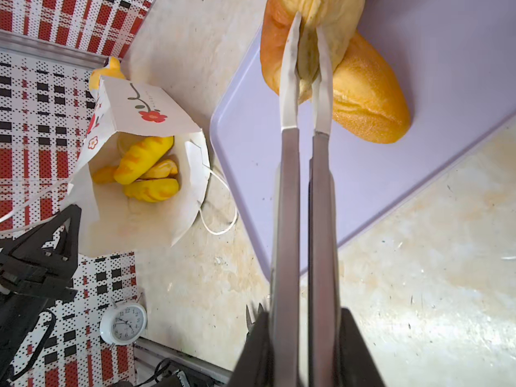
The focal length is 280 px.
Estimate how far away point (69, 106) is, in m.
0.751
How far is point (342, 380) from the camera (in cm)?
7.2
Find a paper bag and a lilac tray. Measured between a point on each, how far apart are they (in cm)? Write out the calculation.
Paper bag: at (123, 223), depth ~ 46.5 cm
Lilac tray: at (492, 11), depth ~ 19.4 cm
Difference across the image ~ 47.2 cm
Depth difference = 46.5 - 19.4 = 27.1 cm
Total distance = sqrt(difference across the image**2 + depth difference**2) = sqrt(47.2**2 + 27.1**2) = 54.4 cm
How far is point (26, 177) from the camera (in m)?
0.657
